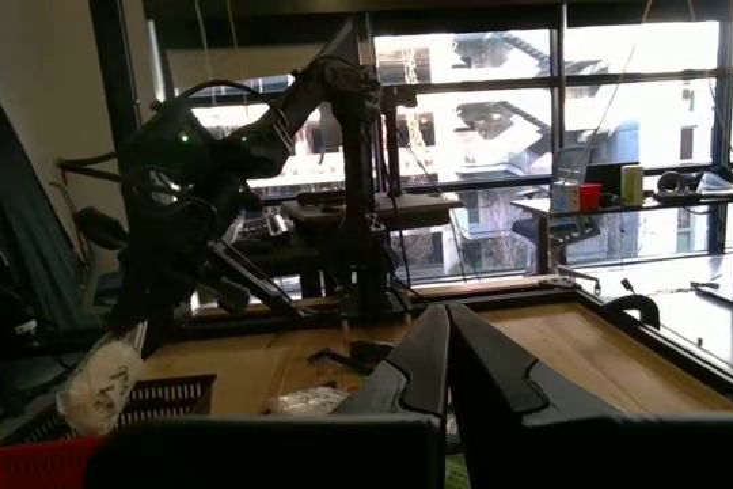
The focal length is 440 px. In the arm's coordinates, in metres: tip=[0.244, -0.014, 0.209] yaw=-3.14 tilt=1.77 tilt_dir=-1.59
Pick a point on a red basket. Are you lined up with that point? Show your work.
Red basket: at (38, 466)
Spot straight below the gripper: below the picture
Gap right in the picture ~ -0.329 m
Gap up in the picture ~ 0.220 m
Picture right, in the arm's axes = (cos(yaw), sin(yaw)) = (cos(-3.14), sin(-3.14)) = (-1.000, -0.002)
Picture up, in the arm's axes = (-sin(yaw), cos(yaw)) = (0.002, -1.000)
Move = gap right * picture right + gap up * picture up = -0.329 * (-1.000, -0.002) + 0.220 * (0.002, -1.000) = (0.329, -0.219) m
Target = tip + move = (0.244, -0.014) + (0.329, -0.219) = (0.573, -0.233) m
Distance to move = sqrt(0.329**2 + (-0.219)**2) = 0.395 m
Lined up (within 0.02 m)? 0.395 >= 0.02, so no
